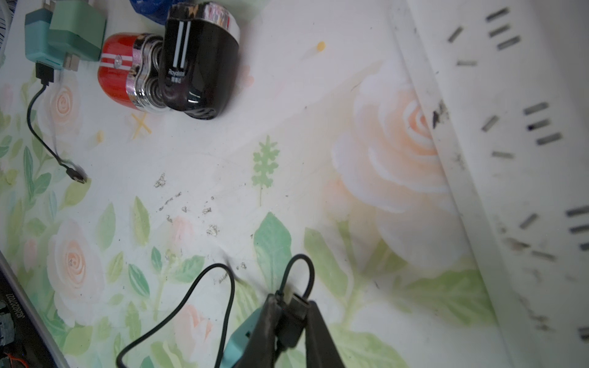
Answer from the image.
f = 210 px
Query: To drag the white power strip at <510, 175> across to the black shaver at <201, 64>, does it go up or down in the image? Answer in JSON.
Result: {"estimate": "up"}
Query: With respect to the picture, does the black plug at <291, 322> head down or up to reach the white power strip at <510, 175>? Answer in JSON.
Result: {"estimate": "up"}
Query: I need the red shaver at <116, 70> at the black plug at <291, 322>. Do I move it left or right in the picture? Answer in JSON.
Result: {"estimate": "right"}
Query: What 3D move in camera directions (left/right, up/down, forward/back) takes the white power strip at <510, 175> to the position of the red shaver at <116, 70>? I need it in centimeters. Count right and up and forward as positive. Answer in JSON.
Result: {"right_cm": -23.3, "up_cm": 8.6, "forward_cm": 7.9}
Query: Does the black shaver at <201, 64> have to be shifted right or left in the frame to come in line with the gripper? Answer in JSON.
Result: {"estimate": "right"}
